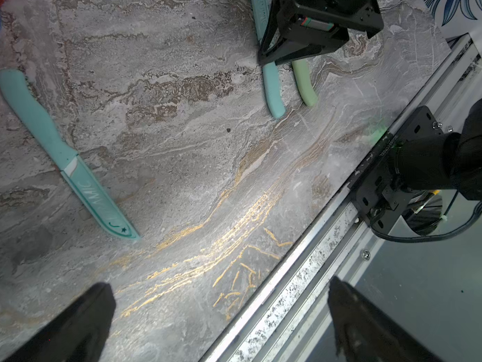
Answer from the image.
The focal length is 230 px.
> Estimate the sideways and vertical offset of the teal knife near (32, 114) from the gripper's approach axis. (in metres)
In the gripper's frame, pointing the fingers straight at the teal knife near (32, 114) calls for a shift of 0.157 metres to the left and 0.036 metres up.
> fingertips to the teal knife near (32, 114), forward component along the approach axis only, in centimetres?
Only counting the approach direction, the teal knife near (32, 114) is forward of the fingertip plane by 12.6 centimetres.
